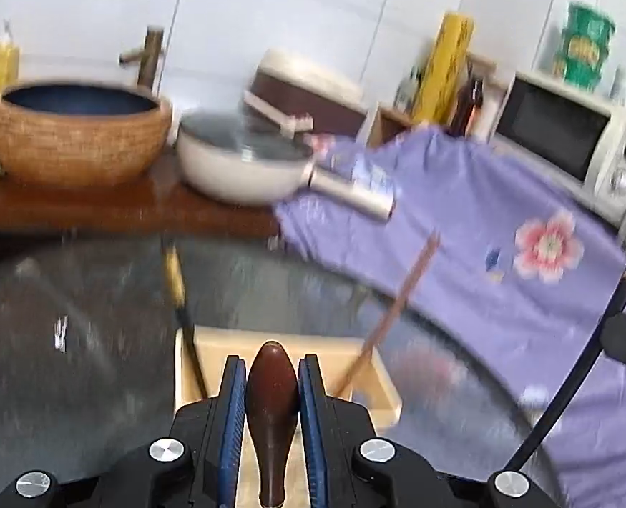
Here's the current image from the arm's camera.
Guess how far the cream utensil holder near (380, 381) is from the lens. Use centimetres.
29.8 cm.
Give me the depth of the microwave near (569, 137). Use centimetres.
90.7 cm.
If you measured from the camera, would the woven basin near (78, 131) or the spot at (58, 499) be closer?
The spot at (58, 499).
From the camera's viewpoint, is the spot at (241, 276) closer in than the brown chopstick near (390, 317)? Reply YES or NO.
NO.
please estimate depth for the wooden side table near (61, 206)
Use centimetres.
65.0 cm.
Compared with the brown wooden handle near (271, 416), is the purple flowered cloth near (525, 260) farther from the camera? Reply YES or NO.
YES.
